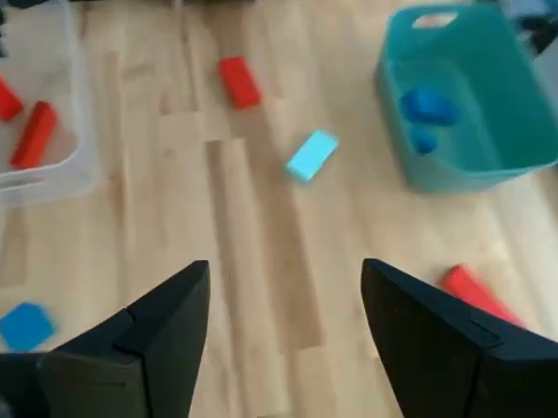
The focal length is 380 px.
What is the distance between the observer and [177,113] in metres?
0.426

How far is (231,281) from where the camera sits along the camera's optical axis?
369 millimetres

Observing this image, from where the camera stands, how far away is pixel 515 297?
1.328 ft

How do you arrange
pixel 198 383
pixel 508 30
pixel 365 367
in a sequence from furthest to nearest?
1. pixel 508 30
2. pixel 365 367
3. pixel 198 383

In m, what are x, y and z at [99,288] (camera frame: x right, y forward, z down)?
(-0.172, 0.349, 0.076)

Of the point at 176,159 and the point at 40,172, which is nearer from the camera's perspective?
the point at 40,172

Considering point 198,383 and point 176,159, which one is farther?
point 176,159

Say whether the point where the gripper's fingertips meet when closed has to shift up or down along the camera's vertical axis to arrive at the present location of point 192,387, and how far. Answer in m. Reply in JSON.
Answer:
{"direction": "down", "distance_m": 0.022}

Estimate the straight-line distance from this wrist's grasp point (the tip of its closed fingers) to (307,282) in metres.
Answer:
0.277

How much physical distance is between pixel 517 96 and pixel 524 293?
0.213m

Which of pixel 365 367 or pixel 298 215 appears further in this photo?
pixel 298 215

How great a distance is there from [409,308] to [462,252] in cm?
37.4

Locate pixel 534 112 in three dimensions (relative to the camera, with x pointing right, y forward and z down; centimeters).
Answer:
(26.8, 41.2, -10.2)

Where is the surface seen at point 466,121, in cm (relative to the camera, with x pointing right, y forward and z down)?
(22.7, 47.1, -10.7)

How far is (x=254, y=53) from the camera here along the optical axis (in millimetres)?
470

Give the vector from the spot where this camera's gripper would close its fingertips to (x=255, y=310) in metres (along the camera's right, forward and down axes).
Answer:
(-0.027, 0.253, 0.079)

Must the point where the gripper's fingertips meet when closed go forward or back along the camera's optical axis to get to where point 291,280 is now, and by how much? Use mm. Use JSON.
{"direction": "forward", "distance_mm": 269}

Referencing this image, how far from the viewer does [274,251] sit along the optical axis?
386mm

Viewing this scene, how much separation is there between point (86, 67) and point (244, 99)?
19.3 centimetres

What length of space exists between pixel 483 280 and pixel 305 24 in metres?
0.375

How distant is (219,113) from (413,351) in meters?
0.393

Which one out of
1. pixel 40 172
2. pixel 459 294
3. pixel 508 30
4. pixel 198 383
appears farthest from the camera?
pixel 508 30

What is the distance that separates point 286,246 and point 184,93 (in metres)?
0.217

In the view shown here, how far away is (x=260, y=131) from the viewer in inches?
17.04

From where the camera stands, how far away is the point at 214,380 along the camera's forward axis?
1.104 ft

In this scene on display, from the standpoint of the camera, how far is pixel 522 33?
513mm

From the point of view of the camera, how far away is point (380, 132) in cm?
45.4
